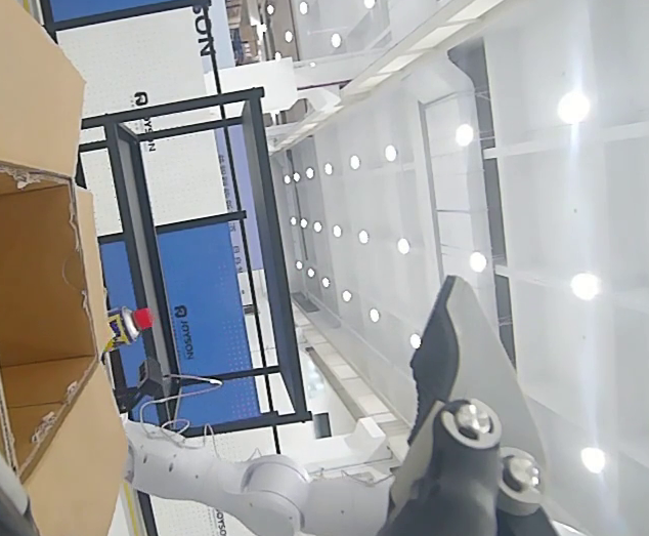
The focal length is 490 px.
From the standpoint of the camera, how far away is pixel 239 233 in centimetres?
328.3

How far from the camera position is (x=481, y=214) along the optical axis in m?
5.59

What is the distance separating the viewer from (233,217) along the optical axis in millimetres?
3224

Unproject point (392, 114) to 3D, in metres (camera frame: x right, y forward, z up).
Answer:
(0.816, 6.283, 1.873)

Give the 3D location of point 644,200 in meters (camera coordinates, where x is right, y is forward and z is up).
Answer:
(2.532, 4.486, 0.544)

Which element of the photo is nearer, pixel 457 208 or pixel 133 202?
pixel 133 202

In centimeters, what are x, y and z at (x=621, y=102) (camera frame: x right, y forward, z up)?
(241.2, 453.4, 135.4)

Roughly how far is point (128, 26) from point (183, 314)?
190.9 centimetres

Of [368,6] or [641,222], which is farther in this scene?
[368,6]

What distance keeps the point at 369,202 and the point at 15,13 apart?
649.1 cm

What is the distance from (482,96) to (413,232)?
1.68 meters

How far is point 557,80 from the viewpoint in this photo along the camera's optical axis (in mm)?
4867

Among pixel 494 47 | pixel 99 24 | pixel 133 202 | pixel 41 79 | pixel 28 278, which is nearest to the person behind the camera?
pixel 41 79

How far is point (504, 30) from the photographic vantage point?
5.19m

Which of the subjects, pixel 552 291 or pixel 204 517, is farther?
pixel 552 291

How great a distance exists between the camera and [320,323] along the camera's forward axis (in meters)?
7.26

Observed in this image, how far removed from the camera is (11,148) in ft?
1.15

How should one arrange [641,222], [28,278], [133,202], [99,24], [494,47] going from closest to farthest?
[28,278]
[133,202]
[99,24]
[641,222]
[494,47]

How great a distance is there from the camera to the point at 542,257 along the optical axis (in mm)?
5191

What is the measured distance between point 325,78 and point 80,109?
18.548ft

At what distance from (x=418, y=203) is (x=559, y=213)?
1559mm

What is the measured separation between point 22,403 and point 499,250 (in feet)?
18.11

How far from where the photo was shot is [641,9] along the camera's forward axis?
171.42 inches
